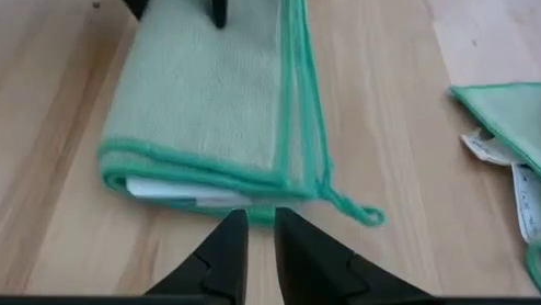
> Before grasping the towel at (215, 126), what lateral and vertical alignment move is needed?
1.5 cm left, 1.4 cm up
> How far must the end effector move forward until its tips are level with the towel at (215, 126)?
6.0 cm
> how far r the fingers from the white tag at (536, 207)
19.5 cm
